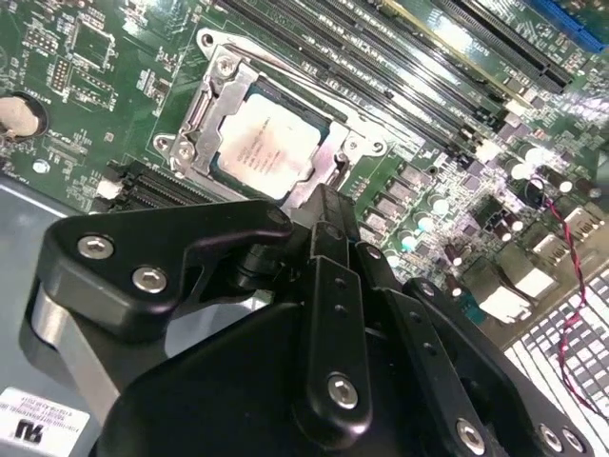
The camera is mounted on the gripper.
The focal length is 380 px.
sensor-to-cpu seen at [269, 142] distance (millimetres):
185
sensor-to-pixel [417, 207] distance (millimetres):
208
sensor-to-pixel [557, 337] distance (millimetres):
185
